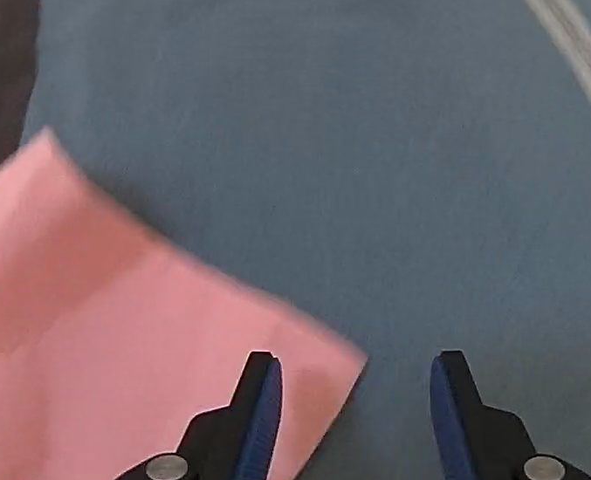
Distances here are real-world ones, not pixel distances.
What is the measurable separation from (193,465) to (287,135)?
136 mm

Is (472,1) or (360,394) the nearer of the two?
(360,394)

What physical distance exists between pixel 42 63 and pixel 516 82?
21.5 centimetres

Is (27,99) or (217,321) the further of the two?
(27,99)

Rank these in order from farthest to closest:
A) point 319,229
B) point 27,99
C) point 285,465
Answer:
point 27,99, point 319,229, point 285,465

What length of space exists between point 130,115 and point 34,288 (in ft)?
0.27

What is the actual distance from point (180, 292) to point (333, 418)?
62mm

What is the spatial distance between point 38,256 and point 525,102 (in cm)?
18.3

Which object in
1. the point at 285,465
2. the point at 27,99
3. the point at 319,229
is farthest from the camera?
the point at 27,99

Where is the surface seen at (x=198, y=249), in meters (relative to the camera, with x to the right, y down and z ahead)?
(-0.033, 0.003, 0.182)

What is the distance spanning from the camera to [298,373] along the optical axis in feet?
0.52

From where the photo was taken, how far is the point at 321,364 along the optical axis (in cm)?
15.7

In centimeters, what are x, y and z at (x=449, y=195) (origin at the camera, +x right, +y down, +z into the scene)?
(5.1, -1.5, 17.6)

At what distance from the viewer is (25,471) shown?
0.491ft

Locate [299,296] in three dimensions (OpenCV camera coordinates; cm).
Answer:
(0.1, 1.8, 16.9)

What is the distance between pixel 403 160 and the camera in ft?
0.60

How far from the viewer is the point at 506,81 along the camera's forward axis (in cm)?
19.2

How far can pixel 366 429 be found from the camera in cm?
15.0

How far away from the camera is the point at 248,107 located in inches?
8.00

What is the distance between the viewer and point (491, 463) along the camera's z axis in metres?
0.08

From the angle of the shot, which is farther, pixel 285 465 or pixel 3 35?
pixel 3 35

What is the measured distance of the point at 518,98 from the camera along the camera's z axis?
0.616ft

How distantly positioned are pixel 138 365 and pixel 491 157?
0.14 meters
